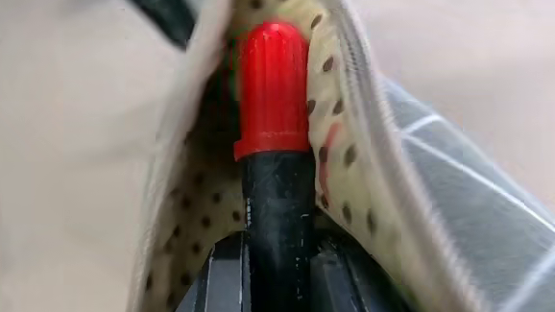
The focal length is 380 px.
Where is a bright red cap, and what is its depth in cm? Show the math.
Position in the image: (273, 84)
Opposite edges: (270, 22), (271, 151)
Apparent size = √((271 - 270)² + (151 - 22)²) = 129 px
Actual size ≈ 3.0 cm
Distance from the camera = focal length · actual size / apparent size = 380 · 3.0 / 129 = 8.8 cm
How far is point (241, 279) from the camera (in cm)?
7.4
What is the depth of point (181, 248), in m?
0.101
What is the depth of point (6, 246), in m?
0.156
